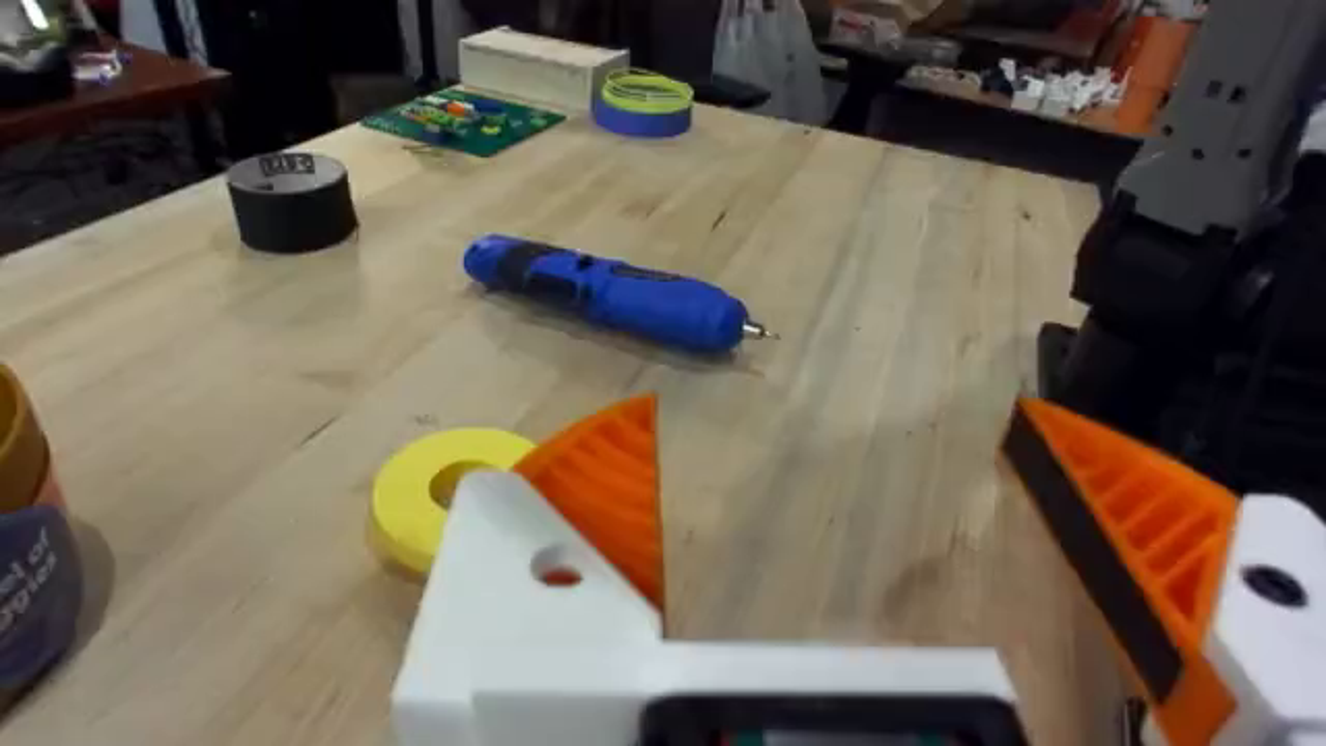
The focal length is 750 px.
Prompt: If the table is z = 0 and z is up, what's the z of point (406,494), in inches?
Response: Roughly 0.6 in

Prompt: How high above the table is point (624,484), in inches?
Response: Roughly 7.5 in

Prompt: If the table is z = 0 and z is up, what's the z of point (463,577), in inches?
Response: Roughly 7.7 in

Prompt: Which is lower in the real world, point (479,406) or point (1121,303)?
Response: Point (479,406)

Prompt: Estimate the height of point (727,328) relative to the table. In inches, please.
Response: Roughly 1.2 in

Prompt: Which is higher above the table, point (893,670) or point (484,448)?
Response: Point (893,670)

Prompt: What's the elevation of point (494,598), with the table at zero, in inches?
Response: Roughly 7.8 in

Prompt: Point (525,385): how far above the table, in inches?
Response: Roughly 0.0 in

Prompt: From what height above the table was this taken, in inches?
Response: Roughly 11.1 in

